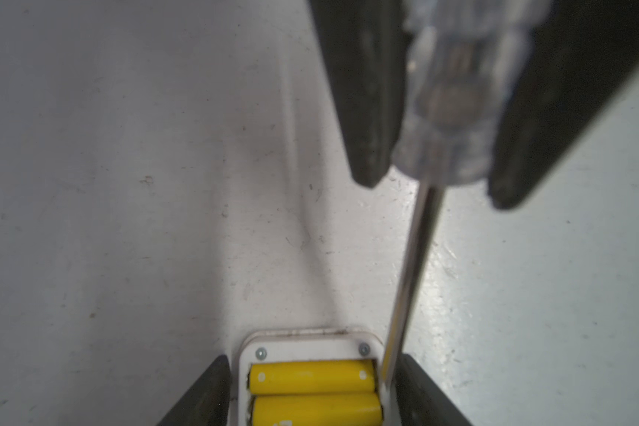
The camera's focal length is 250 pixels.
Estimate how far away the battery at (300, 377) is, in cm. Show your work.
Real span ≈ 4.5 cm
Opposite edges: (249, 379), (374, 375)
Span in the image = √((374 − 249)² + (379 − 375)²) = 125 px
Depth = focal length × real span / span in the image = 250 × 4.5 / 125 = 9.0 cm
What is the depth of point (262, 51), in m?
0.118
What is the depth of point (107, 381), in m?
0.097
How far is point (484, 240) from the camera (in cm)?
10.3
